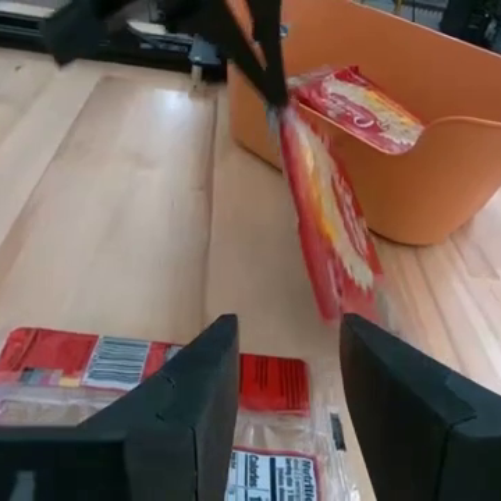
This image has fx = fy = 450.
From the tips of the fingers, how far forward along the approach axis is the red popcorn bag located at (336, 92) (mm)?
about 333mm

Would a 35mm advance of the TCP along its approach vector fall short of the packet located at (54, 375)?
yes

does the tool need to go right to center on the red popcorn bag located at (336, 92)
yes

pointing at the packet located at (54, 375): required horizontal and vertical move
I need it in mm.
left: 106mm / down: 75mm

how about the red popcorn bag located at (336, 92), up or down from the tool axis in the gripper cam?
up

